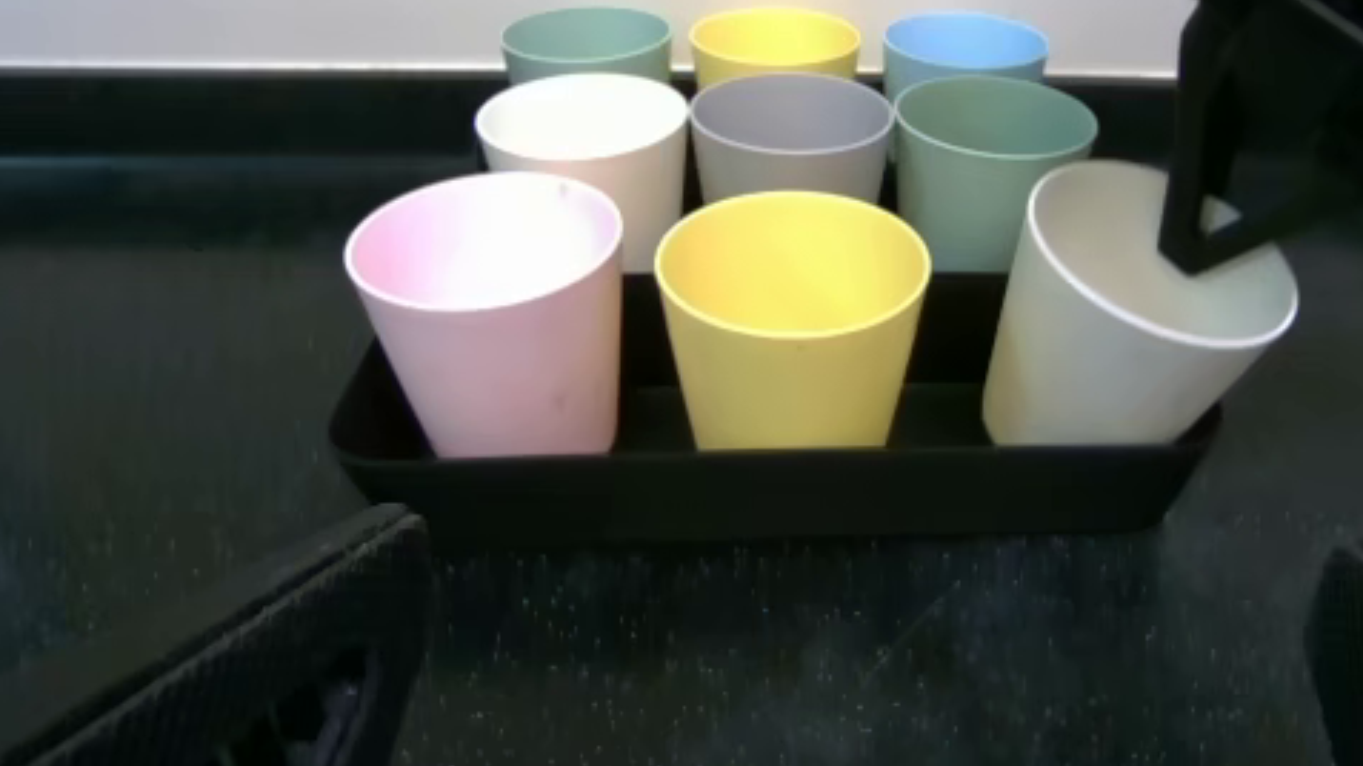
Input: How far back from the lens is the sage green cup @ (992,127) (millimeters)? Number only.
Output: 378
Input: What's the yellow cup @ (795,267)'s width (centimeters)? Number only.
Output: 6.6
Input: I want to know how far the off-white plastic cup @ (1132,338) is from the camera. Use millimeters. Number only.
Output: 241
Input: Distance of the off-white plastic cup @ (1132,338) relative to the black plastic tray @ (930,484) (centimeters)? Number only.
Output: 7.3
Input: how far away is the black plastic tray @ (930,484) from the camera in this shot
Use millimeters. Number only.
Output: 271
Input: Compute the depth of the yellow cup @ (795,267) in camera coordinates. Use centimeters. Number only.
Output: 28.9
